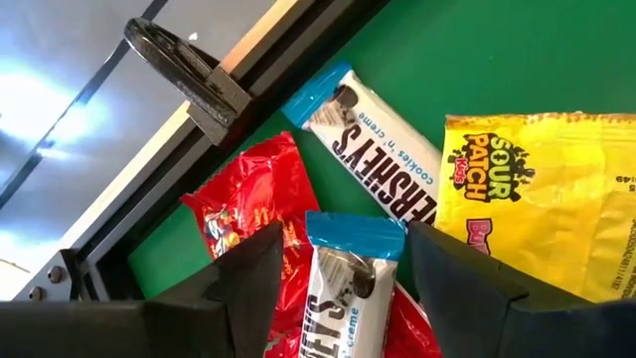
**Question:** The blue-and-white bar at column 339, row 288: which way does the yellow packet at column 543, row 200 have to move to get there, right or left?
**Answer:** left

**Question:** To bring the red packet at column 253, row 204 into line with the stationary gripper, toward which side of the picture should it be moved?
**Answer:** right

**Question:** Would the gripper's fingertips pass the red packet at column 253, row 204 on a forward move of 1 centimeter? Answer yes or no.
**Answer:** no

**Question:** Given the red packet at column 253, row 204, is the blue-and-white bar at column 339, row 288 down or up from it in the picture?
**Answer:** down

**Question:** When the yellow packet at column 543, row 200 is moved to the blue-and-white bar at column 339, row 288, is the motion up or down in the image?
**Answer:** down

